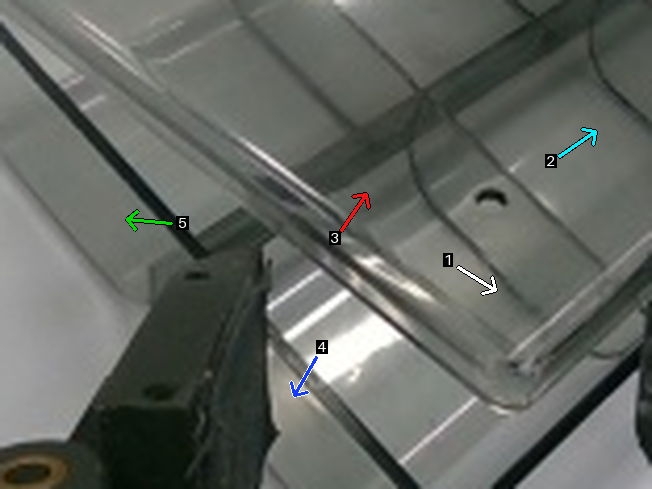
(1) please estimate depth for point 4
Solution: Approx. 12.4 centimeters.
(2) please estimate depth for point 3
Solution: Approx. 17.7 centimeters.
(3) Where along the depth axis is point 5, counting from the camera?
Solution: Approx. 13.8 centimeters.
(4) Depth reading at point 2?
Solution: Approx. 20.4 centimeters.
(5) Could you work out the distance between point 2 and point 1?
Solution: Approx. 5.1 centimeters.
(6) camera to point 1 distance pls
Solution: Approx. 17.8 centimeters.
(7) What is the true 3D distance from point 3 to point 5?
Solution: Approx. 5.5 centimeters.
